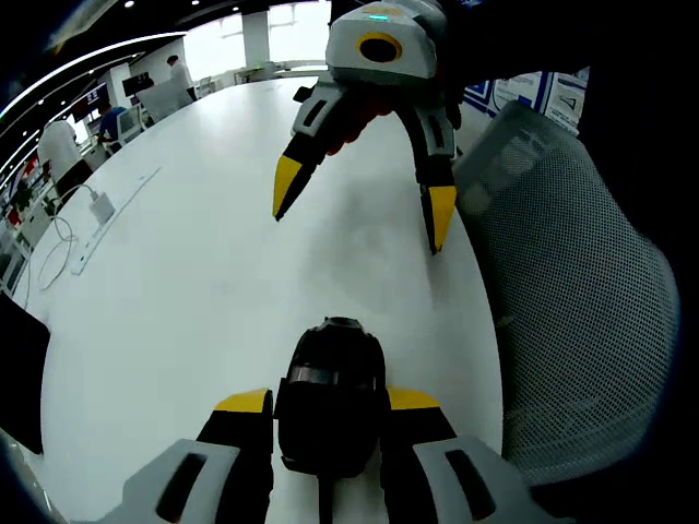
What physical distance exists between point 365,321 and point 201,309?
0.503 feet

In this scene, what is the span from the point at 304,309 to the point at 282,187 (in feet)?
0.339

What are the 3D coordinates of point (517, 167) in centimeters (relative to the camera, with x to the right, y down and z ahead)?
(24.8, -14.9, 21.9)

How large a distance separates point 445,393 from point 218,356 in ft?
0.627

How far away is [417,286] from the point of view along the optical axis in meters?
0.216

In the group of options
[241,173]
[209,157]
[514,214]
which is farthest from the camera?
[209,157]

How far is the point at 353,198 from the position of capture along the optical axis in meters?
0.291

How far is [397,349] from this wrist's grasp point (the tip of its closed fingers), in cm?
8.0

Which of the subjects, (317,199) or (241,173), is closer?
(317,199)

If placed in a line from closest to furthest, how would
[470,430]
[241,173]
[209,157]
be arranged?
[470,430], [241,173], [209,157]

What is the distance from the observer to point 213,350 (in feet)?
0.566

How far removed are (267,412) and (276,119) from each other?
650 millimetres

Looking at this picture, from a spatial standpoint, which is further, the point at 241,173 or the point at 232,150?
the point at 232,150

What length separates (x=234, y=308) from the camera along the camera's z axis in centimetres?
19.7

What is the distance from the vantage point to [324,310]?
0.654ft

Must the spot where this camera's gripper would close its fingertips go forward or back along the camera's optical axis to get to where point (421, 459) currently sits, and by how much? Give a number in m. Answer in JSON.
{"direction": "back", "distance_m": 0.069}

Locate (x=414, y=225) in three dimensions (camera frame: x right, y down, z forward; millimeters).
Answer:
(95, -62, 267)

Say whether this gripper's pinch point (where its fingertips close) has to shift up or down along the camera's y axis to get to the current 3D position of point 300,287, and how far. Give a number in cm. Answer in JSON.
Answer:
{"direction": "up", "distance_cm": 4.8}

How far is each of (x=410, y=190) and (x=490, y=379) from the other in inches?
10.50

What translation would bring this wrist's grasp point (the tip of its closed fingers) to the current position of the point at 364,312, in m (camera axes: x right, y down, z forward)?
(0.021, -0.027, 0.084)

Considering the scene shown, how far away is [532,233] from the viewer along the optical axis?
193 mm

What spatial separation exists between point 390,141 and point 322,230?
0.314m

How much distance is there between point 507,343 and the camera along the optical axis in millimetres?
194

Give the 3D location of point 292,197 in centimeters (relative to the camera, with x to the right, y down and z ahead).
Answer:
(-3.3, -6.0, 16.7)

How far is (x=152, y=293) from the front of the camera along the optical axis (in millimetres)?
200

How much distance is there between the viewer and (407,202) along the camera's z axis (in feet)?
0.958

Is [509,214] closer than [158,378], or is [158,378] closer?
[158,378]
